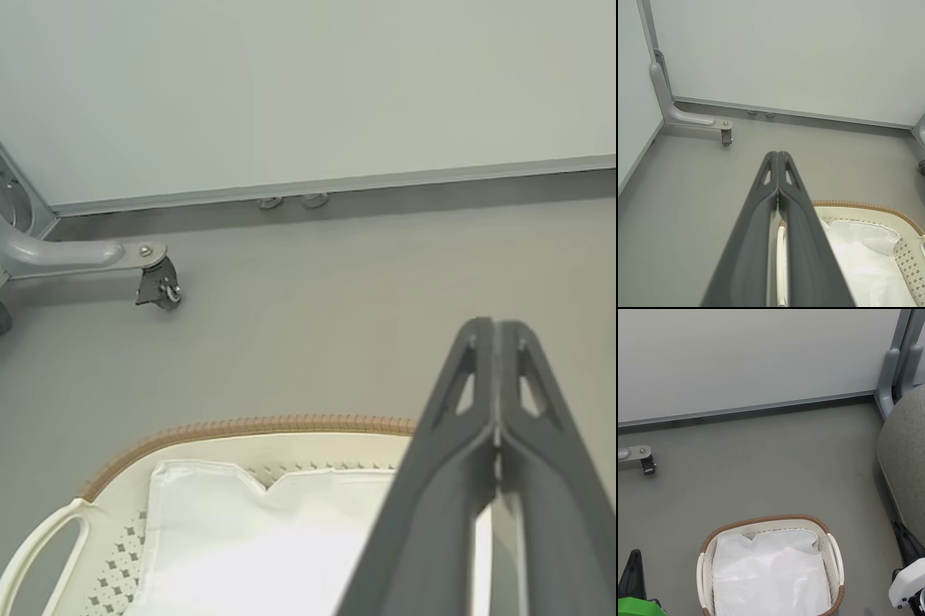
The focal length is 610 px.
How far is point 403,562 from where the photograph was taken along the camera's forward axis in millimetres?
65

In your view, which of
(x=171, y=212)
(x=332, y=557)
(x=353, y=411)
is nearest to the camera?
(x=332, y=557)

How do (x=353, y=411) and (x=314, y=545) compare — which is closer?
(x=314, y=545)

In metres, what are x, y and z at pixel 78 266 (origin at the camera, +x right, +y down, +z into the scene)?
(-0.275, -0.053, 0.846)

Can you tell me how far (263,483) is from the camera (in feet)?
1.66

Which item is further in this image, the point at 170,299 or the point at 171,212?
the point at 171,212

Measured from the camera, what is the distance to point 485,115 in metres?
0.68

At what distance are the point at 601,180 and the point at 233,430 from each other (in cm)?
58.4

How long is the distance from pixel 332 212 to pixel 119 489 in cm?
50.7

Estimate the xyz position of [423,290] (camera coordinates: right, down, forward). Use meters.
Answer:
(0.138, -0.020, 0.722)

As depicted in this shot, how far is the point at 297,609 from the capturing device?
469mm

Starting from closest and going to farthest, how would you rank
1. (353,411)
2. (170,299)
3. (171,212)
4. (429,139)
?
1. (353,411)
2. (429,139)
3. (170,299)
4. (171,212)

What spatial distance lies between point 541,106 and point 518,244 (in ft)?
0.56

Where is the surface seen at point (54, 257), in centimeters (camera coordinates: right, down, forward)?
(-30.3, -6.4, 84.9)

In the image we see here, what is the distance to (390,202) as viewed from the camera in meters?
0.86

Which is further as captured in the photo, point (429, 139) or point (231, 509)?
point (429, 139)

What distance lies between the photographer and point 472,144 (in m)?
0.71

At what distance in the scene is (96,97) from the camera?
2.669 ft

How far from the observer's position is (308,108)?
29.27 inches

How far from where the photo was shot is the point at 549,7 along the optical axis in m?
0.58

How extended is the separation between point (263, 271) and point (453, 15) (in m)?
0.41

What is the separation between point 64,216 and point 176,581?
0.66 m

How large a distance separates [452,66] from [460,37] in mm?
33
